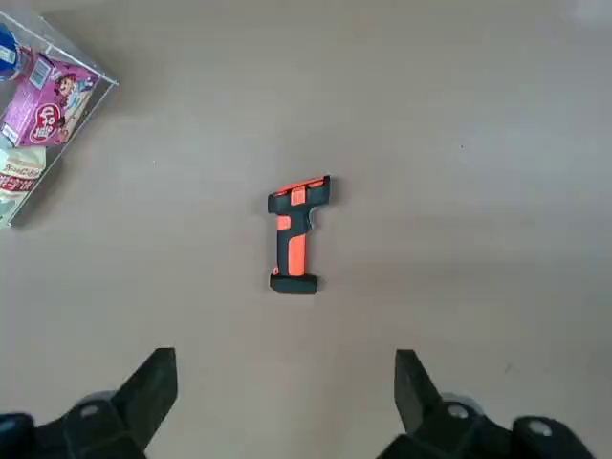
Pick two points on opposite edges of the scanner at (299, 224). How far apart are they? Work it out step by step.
Actual size ≈ 17.7 cm
Endpoints: (299, 183), (299, 293)
Size in the image = 293 - 183 = 110 px
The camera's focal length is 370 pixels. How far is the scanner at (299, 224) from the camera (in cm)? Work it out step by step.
Depth = focal length × actual size / size in the image = 370 × 17.7 / 110 = 59.5 cm
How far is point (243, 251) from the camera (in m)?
0.63
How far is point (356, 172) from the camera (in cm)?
61.1
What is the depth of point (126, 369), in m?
0.66
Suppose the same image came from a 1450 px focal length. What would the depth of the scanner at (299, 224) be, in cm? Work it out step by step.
Depth = focal length × actual size / size in the image = 1450 × 17.7 / 110 = 233.3 cm
